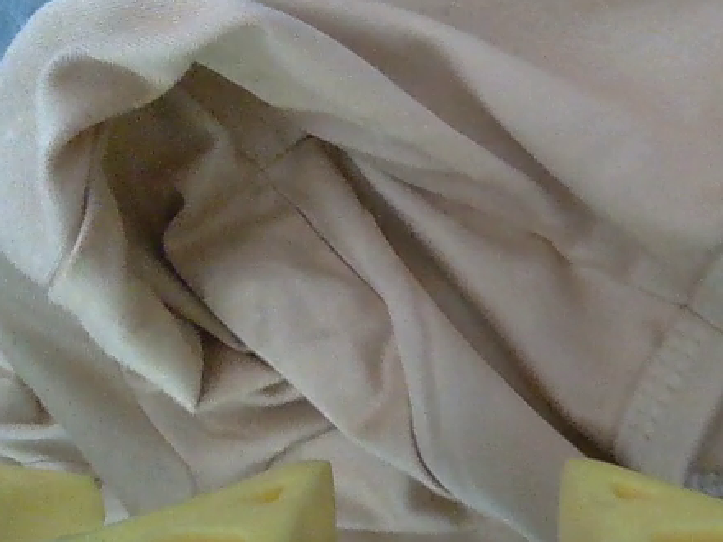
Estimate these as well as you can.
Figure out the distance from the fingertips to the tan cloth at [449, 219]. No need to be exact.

0.05 metres

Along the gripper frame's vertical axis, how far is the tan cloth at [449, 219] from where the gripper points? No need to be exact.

0.02 metres up

